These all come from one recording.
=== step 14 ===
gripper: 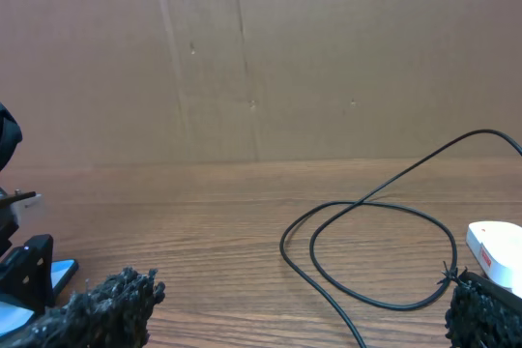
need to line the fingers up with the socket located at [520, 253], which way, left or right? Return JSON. {"value": "right"}
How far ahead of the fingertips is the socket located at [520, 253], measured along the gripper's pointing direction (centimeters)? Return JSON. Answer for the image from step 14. {"value_cm": 16.8}
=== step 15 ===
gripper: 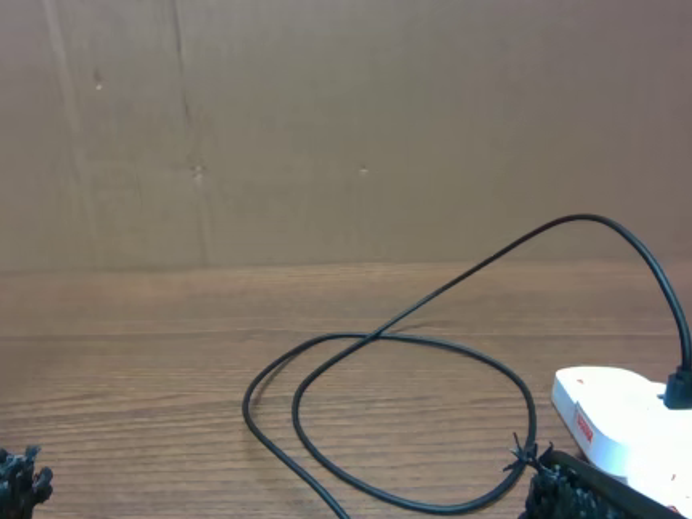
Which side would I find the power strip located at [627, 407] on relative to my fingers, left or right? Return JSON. {"value": "right"}
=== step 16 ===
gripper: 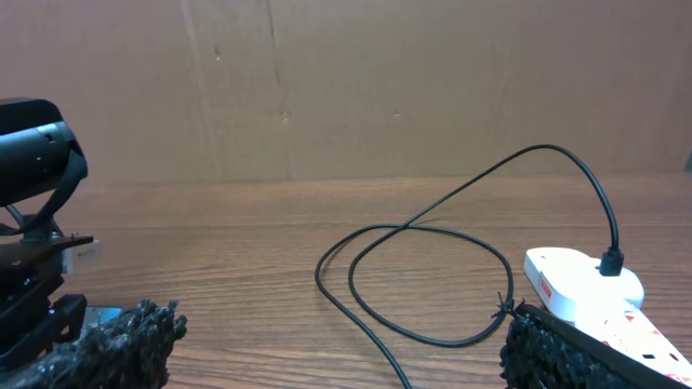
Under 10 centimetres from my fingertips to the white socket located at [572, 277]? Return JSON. {"value": false}
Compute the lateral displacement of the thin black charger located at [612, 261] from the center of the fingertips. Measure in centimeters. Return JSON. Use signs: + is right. {"right_cm": 23.6}
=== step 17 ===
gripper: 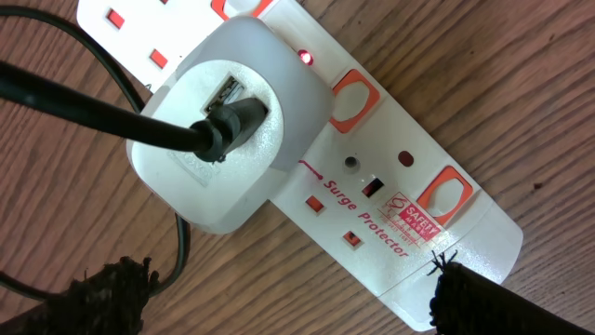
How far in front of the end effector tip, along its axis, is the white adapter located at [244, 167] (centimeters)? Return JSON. {"value_cm": 1.0}
